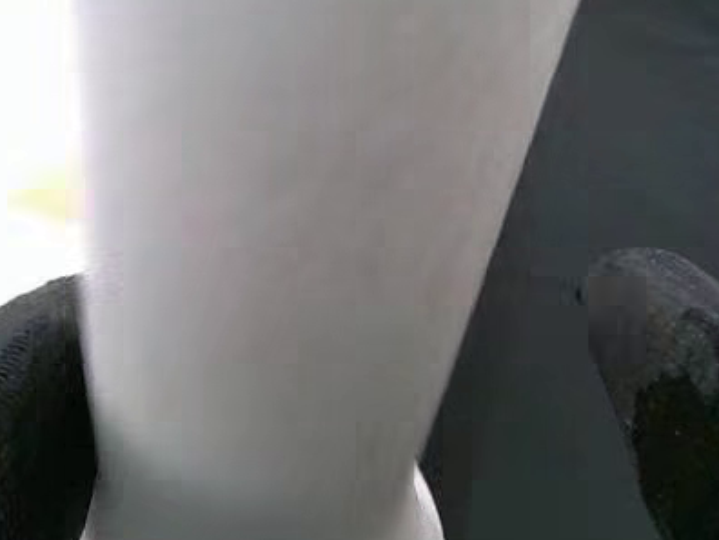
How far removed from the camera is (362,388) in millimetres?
66

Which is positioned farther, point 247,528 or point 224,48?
point 247,528

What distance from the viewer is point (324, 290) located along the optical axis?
0.058 metres

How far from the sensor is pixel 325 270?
5.7cm

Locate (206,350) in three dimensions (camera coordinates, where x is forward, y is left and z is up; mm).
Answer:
(61, 13, -7)

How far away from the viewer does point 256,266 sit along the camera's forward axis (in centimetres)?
5.6

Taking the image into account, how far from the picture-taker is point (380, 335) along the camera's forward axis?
6.3 centimetres

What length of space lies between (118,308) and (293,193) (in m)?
0.021

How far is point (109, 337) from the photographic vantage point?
66 millimetres

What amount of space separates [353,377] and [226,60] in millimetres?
30

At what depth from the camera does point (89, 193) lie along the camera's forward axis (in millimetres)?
59

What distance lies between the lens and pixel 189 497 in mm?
72

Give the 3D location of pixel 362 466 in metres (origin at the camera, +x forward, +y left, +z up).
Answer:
(0.073, 0.000, -0.019)

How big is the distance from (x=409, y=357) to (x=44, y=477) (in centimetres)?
3.6

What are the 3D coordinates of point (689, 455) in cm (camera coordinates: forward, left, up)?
(7.7, -3.2, -1.8)

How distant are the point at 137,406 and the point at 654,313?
0.055 meters

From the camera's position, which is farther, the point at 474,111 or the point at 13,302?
the point at 13,302

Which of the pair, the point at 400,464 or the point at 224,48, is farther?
the point at 400,464

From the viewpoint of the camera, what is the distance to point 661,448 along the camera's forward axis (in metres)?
0.081

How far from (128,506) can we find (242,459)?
0.056 ft
